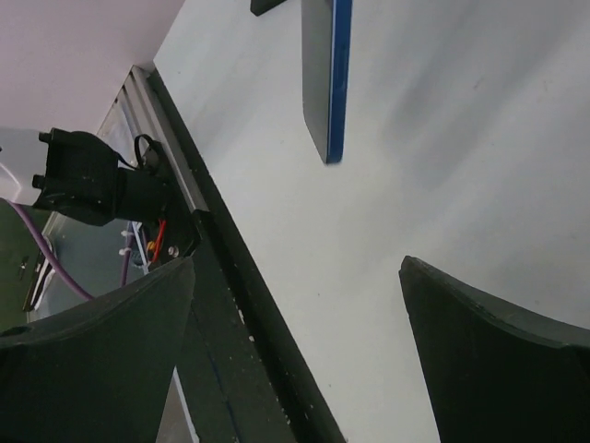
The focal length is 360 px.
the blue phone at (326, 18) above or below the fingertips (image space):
Above.
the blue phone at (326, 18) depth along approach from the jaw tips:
7.4 centimeters.
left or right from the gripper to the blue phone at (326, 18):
Right.
